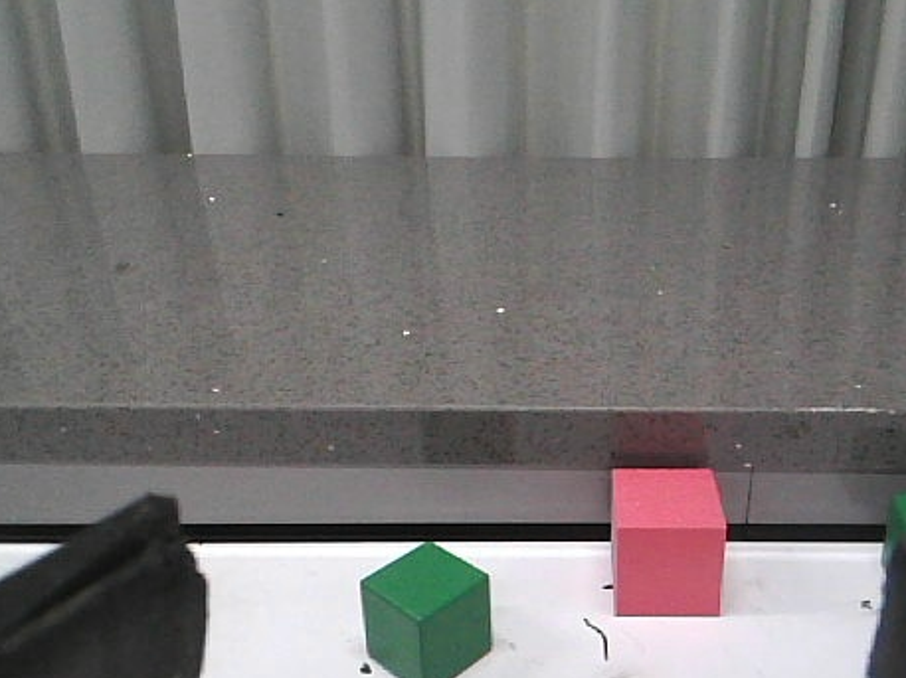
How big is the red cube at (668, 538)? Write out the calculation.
Real span ≈ 8.0 cm
Endpoints: (668, 469), (668, 613)
Apparent span = 613 - 469 = 144 px
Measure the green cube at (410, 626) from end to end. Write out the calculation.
Real span ≈ 7.4 cm
Endpoints: (371, 655), (484, 573)
Apparent span = sqrt((484 - 371)^2 + (655 - 573)^2) = 140 px
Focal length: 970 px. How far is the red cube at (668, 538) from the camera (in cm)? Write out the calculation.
Depth = focal length * real span / apparent span = 970 * 8.0 / 144 = 53.9 cm
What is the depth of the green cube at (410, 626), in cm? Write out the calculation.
Depth = focal length * real span / apparent span = 970 * 7.4 / 140 = 51.3 cm
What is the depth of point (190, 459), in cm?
58.4
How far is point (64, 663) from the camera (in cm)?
7.6
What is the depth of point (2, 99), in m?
1.133
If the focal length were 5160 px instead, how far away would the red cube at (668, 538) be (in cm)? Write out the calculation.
Depth = focal length * real span / apparent span = 5160 * 8.0 / 144 = 286.7 cm
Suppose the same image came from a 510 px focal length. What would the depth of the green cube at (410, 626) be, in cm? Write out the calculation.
Depth = focal length * real span / apparent span = 510 * 7.4 / 140 = 27.0 cm
